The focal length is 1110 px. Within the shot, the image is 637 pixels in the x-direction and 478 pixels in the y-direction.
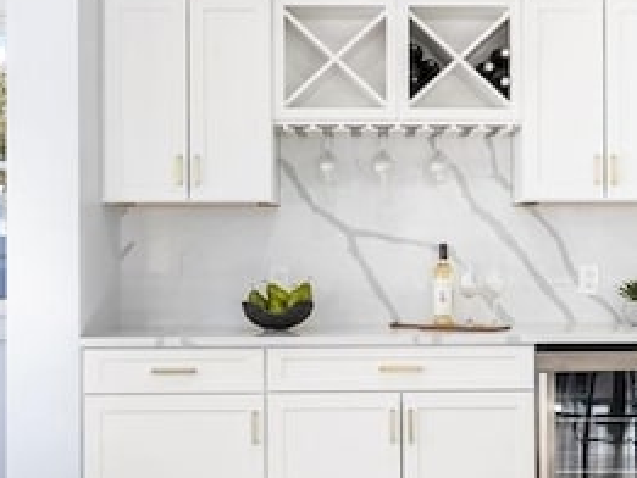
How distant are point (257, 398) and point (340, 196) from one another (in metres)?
1.04

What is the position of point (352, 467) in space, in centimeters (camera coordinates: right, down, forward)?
(12, 81, 394)

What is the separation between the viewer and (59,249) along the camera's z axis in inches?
157

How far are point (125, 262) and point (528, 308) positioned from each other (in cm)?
167

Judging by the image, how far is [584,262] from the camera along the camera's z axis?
4564 mm

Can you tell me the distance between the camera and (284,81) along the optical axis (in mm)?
4352

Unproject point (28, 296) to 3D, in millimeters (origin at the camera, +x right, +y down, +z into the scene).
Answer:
(-1014, 202, 3989)

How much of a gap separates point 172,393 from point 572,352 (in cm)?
143

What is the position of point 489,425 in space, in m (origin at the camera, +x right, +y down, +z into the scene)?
(0.61, 0.67, 3.93)

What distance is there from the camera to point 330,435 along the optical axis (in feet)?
13.0

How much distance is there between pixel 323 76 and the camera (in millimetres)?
4345

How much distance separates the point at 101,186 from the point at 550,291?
72.9 inches

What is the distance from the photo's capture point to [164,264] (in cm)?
463

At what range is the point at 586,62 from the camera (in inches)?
166

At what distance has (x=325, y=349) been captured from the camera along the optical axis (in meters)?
3.97

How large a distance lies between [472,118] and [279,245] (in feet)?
3.17

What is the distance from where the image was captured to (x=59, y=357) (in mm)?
3983

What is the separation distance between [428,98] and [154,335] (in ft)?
4.57
